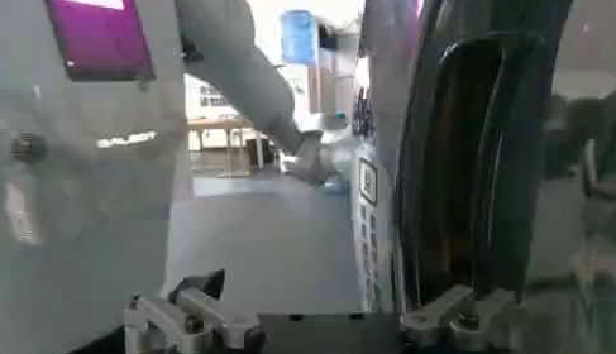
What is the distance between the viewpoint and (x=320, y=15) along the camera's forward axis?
322.1 centimetres

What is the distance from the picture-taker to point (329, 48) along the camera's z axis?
319.4cm

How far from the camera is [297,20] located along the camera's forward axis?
10.137 feet

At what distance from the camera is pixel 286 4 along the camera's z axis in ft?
10.898

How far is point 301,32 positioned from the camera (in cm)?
309.1

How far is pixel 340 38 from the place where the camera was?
10.435 feet
